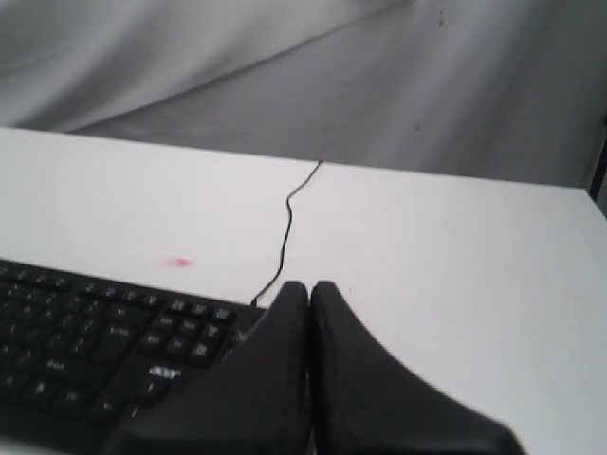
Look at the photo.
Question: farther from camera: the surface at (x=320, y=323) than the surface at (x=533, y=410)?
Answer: No.

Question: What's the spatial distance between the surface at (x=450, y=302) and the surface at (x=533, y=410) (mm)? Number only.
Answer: 117

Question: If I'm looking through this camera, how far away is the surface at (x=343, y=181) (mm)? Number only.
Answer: 652

